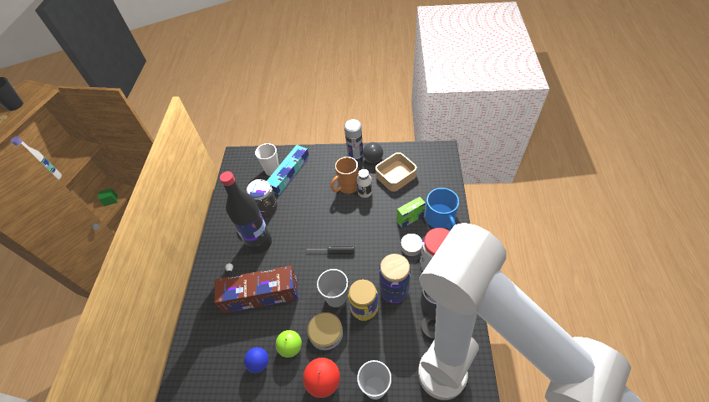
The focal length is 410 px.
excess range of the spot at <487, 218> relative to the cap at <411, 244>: 1.12 m
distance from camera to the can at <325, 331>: 1.00 m
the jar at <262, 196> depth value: 1.18 m
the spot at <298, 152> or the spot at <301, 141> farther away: The spot at <301, 141>
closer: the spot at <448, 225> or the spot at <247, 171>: The spot at <448, 225>
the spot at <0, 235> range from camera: 1.59 m
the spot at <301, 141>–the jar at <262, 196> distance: 1.55 m
